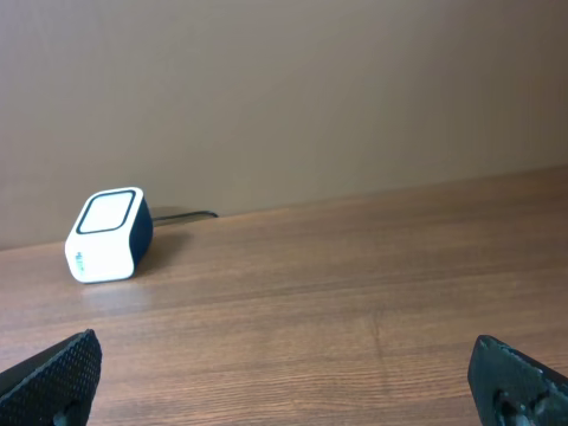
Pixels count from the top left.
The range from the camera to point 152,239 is 58 centimeters.
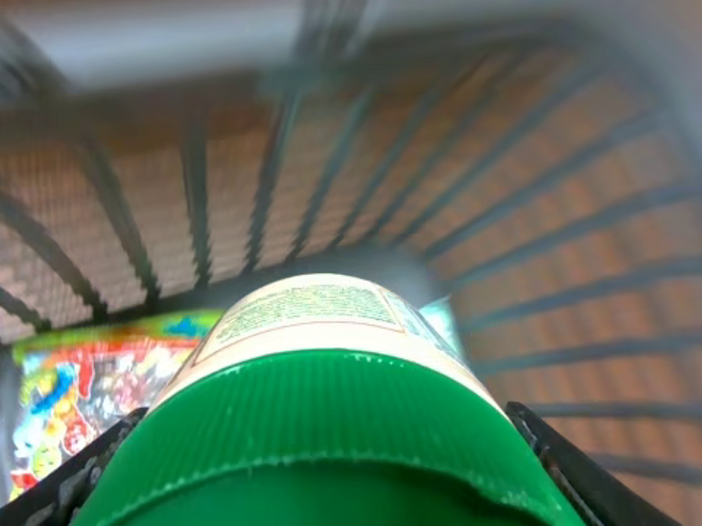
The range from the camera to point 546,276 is 29 centimeters.
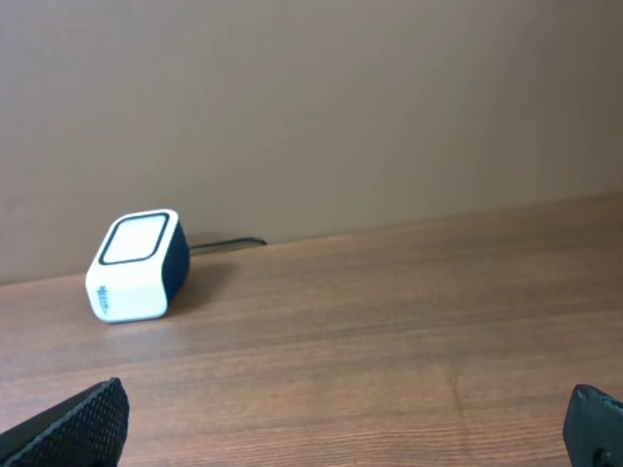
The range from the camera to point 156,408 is 39 centimeters.
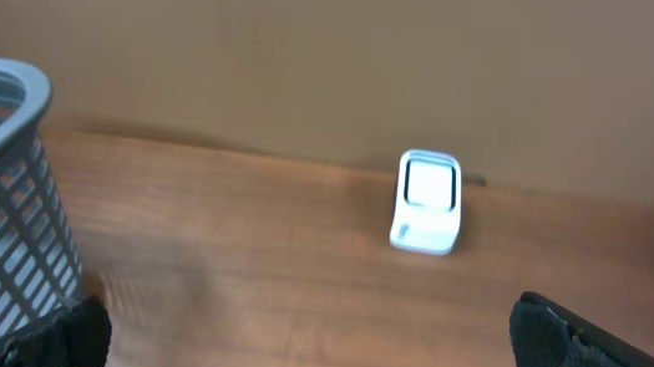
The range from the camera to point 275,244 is 58 centimeters.
